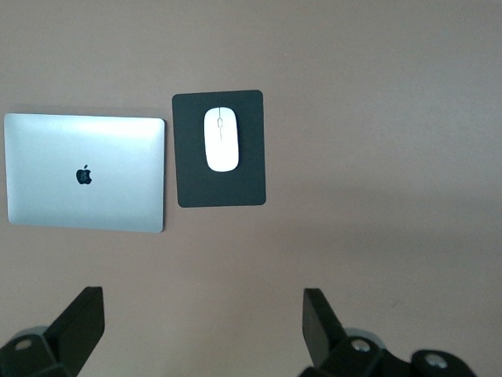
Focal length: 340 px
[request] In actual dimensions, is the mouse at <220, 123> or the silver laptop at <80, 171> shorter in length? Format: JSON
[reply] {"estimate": "mouse"}
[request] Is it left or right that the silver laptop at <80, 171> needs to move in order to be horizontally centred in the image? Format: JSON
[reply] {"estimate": "right"}
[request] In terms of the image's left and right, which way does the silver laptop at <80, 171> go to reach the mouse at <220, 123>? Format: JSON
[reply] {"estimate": "right"}
